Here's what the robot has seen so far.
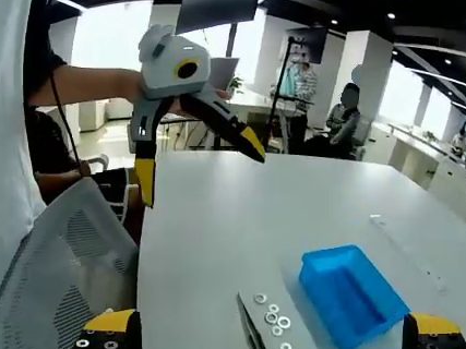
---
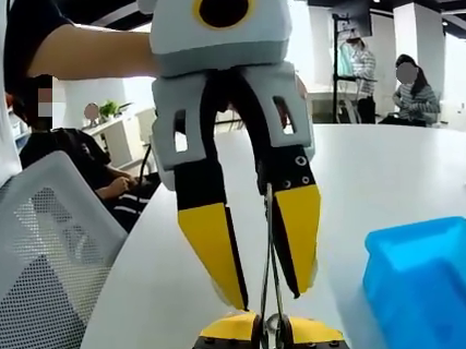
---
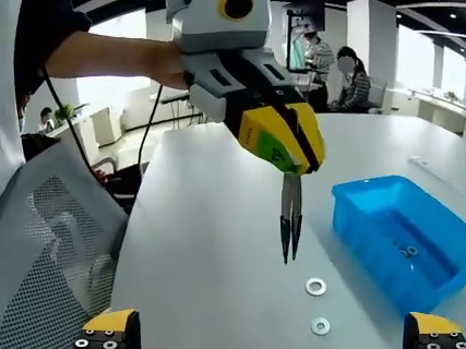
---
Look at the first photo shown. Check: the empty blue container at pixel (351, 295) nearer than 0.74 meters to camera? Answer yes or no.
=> Yes
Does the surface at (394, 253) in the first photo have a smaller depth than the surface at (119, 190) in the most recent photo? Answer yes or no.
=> Yes
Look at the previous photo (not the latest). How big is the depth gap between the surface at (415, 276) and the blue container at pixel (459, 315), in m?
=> 0.05 meters
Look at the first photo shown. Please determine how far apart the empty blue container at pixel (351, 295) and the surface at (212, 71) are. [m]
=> 1.00 meters
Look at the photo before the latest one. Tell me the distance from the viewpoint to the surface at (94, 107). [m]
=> 3.29 meters
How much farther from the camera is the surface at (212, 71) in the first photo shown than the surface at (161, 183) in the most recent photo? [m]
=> 0.57 meters
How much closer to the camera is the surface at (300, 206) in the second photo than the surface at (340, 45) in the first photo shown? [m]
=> 3.75 meters
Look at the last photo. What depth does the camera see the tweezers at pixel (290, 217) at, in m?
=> 0.16 meters
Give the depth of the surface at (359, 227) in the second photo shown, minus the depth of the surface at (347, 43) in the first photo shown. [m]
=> -3.41 meters
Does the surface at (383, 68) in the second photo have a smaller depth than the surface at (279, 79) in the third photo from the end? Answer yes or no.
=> No
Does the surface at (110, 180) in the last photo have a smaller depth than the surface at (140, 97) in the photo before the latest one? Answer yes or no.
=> Yes
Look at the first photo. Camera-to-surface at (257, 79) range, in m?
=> 4.10 meters
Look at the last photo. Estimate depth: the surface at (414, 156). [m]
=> 0.43 meters
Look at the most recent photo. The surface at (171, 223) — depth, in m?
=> 0.30 meters
